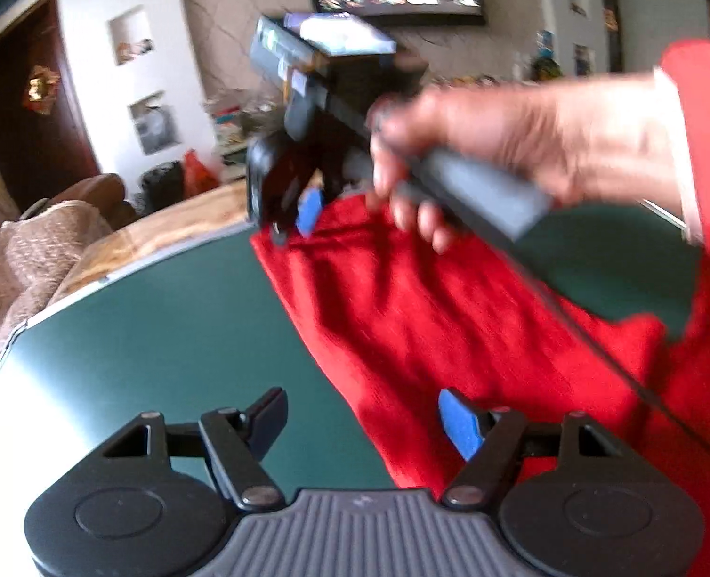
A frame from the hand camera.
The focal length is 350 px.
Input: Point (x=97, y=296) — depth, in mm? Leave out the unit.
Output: 342
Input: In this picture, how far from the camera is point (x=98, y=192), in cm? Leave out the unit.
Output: 98.0
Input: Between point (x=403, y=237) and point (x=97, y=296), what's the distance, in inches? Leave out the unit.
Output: 14.2
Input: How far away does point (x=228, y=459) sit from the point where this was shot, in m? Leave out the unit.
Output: 0.067
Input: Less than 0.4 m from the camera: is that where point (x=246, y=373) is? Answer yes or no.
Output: yes
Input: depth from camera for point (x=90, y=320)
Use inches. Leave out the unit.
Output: 11.9
